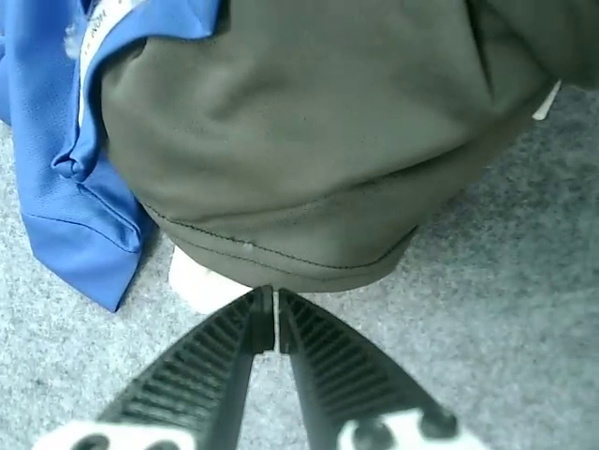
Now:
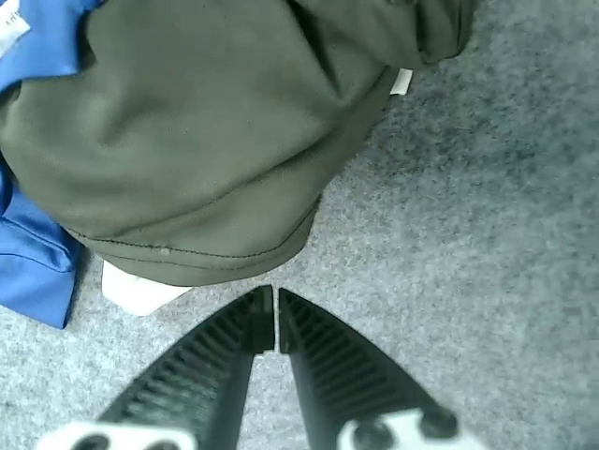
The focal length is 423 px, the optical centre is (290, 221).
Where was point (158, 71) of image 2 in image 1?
[294, 48]
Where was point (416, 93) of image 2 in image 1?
[553, 120]
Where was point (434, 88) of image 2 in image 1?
[576, 118]
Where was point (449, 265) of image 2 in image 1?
[561, 319]
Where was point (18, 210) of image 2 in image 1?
[99, 179]
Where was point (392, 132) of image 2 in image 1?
[518, 159]
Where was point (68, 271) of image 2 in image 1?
[135, 252]
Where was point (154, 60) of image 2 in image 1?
[293, 35]
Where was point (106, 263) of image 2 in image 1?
[177, 251]
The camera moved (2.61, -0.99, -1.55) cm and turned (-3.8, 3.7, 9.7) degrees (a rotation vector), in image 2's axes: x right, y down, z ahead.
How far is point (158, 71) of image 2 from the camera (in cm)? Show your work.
Same point in image 1: (294, 48)
Lens distortion: small
Without the rotation = (294, 48) rotated by (3.8, -3.7, -9.7) degrees = (234, 18)
Disparity in x = 234 − 158 = 76 px
Pixels from centre = 234 − 290 = -56 px
Depth = (focal length × move right − pixels from centre × move ahead) ÷ disparity = (423 × 2.61 − (-56) × (-1.55)) ÷ 76 = (1104.03 − 86.8) ÷ 76 = 1017.23 ÷ 76 = 13.4 cm
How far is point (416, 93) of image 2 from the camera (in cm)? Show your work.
Same point in image 1: (553, 120)
Lens distortion: small
Without the rotation = (553, 120) rotated by (3.8, -3.7, -9.7) degrees = (499, 54)
Disparity in x = 499 − 416 = 83 px
Pixels from centre = 499 − 290 = 209 px
Depth = (focal length × move right − pixels from centre × move ahead) ÷ disparity = (423 × 2.61 − 209 × (-1.55)) ÷ 83 = (1104.03 − (-323.95)) ÷ 83 = 1427.98 ÷ 83 = 17.2 cm
